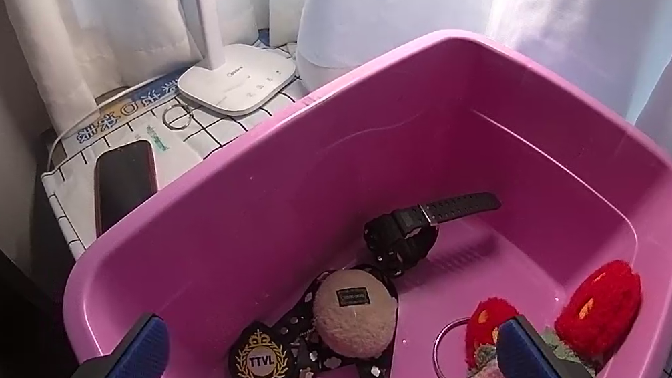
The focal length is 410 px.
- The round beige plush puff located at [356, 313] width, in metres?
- 0.066 metres.
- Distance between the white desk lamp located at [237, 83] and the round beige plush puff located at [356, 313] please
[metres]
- 0.364 metres.
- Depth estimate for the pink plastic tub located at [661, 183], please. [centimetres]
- 23.7 centimetres.
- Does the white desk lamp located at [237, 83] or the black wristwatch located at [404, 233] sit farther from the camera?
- The white desk lamp.
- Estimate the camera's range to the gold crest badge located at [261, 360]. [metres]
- 0.316 metres.
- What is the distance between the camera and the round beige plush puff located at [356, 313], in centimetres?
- 30.3 centimetres.
